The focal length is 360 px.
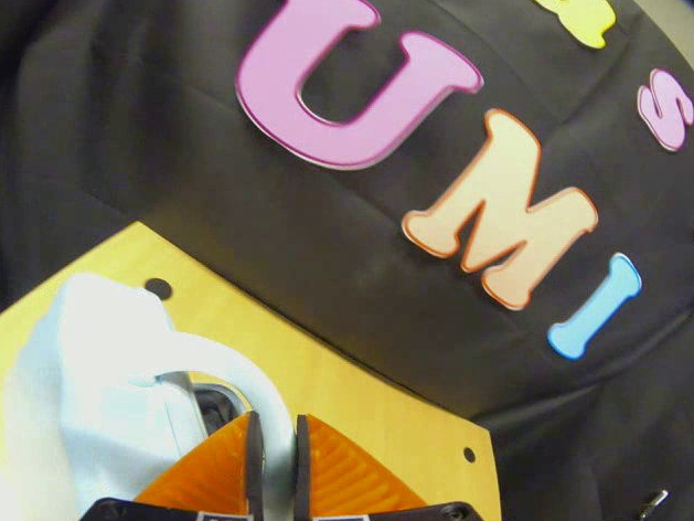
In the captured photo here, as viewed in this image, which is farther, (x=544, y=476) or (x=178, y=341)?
(x=544, y=476)

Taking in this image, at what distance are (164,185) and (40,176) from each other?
33.5cm

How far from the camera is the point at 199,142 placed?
52.6 centimetres

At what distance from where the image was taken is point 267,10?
0.403 meters

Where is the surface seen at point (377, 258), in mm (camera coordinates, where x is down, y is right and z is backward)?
(-4, 55, -617)

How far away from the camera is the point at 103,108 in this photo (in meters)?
0.485

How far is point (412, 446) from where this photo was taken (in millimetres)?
628

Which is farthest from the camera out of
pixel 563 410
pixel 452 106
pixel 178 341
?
pixel 563 410

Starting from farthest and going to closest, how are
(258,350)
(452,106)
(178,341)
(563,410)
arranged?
(563,410) → (258,350) → (452,106) → (178,341)

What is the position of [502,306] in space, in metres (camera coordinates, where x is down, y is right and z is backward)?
(0.098, 0.313, -0.652)

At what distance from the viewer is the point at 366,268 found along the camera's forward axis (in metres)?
0.629

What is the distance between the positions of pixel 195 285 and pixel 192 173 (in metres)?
0.240

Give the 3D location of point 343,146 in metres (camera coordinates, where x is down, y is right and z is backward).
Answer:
(-0.198, 0.000, -0.515)

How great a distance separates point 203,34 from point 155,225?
1.388ft

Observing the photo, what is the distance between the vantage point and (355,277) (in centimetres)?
64.0

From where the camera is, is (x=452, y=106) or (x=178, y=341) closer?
(x=178, y=341)

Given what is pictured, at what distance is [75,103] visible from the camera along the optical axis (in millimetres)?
468

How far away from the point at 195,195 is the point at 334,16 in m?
0.423

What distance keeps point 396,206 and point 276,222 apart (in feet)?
0.676

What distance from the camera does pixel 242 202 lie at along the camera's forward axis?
58.1cm

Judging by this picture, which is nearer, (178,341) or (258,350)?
(178,341)

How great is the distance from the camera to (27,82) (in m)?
0.401

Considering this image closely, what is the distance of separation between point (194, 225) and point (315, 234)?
22.9cm
